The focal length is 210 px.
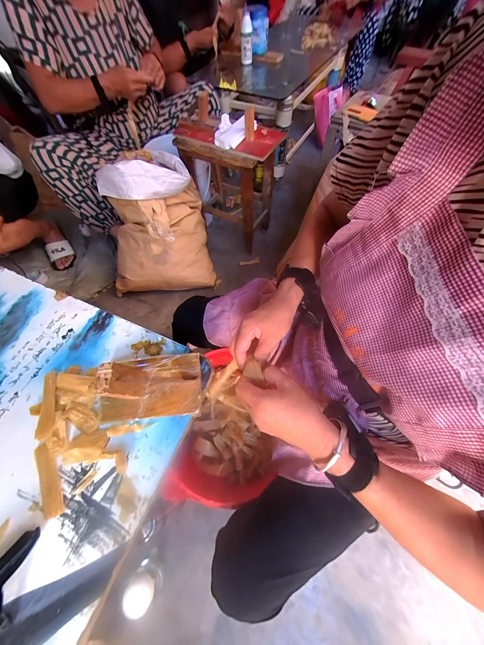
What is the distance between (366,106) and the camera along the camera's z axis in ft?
2.574

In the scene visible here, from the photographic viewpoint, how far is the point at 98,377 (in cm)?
25.0

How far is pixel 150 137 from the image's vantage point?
941mm

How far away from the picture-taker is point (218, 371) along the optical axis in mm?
592

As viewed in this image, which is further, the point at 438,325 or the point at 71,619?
the point at 71,619

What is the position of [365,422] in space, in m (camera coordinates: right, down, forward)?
(0.168, 0.136, 0.286)

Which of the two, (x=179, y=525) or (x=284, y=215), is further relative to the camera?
(x=284, y=215)

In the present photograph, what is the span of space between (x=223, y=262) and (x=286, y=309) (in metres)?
0.829

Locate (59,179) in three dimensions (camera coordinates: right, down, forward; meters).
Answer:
(-0.686, -0.538, 0.791)

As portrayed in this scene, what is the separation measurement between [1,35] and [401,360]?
2853 millimetres

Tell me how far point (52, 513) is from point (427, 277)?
0.495 m

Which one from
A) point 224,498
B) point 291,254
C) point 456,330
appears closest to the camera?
point 456,330

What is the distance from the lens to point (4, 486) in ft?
0.941

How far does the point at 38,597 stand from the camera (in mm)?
238

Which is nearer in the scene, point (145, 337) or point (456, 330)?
point (456, 330)

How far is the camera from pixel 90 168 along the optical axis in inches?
33.65

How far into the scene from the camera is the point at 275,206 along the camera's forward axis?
1.218 meters

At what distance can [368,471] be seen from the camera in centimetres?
22.3

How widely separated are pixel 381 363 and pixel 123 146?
129.4cm

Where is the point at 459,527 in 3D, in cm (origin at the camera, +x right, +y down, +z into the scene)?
(20.6, 19.4, 19.9)

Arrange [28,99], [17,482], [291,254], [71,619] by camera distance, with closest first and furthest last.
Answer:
[71,619]
[17,482]
[291,254]
[28,99]

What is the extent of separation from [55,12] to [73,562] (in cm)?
144.6

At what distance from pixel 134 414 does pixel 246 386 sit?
16.9cm
